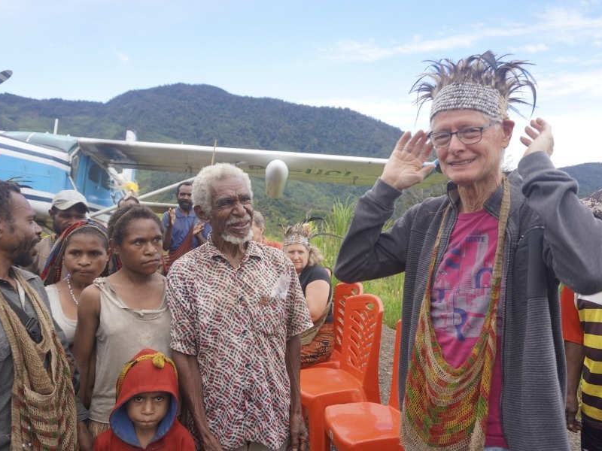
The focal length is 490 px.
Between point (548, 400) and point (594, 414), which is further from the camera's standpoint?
point (594, 414)

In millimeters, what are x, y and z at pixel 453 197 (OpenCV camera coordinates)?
(515, -95, 1624)

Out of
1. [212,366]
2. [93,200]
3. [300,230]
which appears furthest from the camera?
[93,200]

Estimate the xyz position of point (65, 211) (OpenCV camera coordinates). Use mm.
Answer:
(-1888, -111, 3948)

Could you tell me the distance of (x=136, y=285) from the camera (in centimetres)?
216

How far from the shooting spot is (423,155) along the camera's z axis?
1.69 m

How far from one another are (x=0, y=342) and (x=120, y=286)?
0.51 meters

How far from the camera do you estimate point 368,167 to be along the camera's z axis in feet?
44.8

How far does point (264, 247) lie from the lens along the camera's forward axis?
7.11 feet

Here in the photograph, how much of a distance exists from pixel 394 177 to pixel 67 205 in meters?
3.18

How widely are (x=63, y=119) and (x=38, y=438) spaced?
79018mm

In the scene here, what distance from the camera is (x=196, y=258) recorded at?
2.01 metres

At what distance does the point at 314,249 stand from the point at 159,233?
6.37 feet

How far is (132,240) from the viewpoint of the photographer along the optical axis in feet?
7.18

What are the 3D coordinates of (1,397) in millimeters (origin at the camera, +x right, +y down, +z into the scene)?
(-1046, 602, 1731)

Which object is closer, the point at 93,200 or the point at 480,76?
the point at 480,76

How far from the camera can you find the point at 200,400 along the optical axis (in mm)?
1878

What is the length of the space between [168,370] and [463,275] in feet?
3.85

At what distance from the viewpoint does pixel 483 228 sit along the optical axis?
4.96 ft

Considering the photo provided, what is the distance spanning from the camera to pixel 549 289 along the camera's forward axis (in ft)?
4.47

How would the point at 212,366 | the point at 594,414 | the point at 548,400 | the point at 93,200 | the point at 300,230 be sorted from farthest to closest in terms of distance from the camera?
1. the point at 93,200
2. the point at 300,230
3. the point at 594,414
4. the point at 212,366
5. the point at 548,400

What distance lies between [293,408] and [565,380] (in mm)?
1076

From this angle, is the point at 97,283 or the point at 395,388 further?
the point at 395,388
